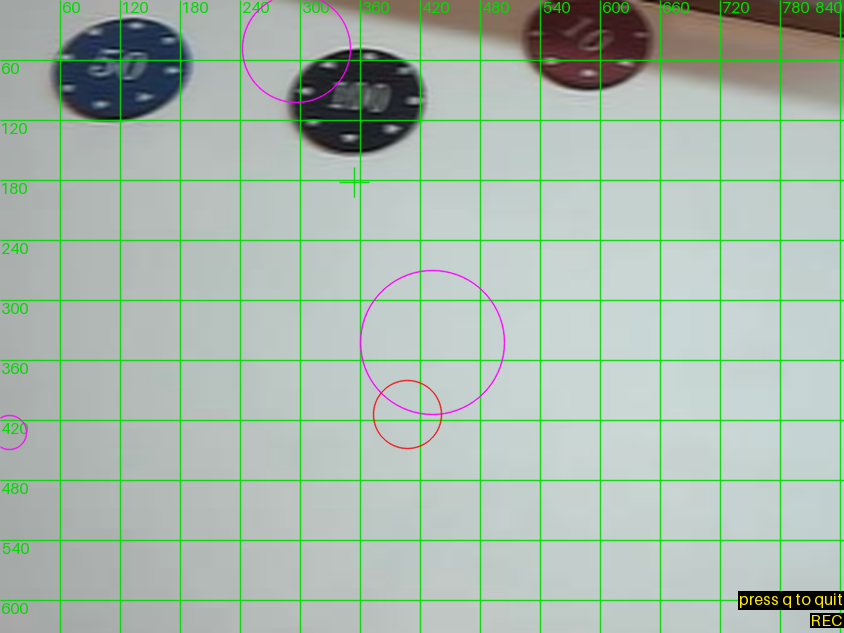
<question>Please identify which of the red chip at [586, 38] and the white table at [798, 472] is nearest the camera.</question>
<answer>white table</answer>
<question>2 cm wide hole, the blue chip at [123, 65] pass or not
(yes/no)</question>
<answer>No.</answer>
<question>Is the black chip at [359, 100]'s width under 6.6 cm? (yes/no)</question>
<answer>Yes.</answer>
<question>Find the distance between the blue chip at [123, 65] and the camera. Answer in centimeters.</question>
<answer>33.6</answer>
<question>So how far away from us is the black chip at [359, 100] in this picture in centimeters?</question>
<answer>33.1</answer>
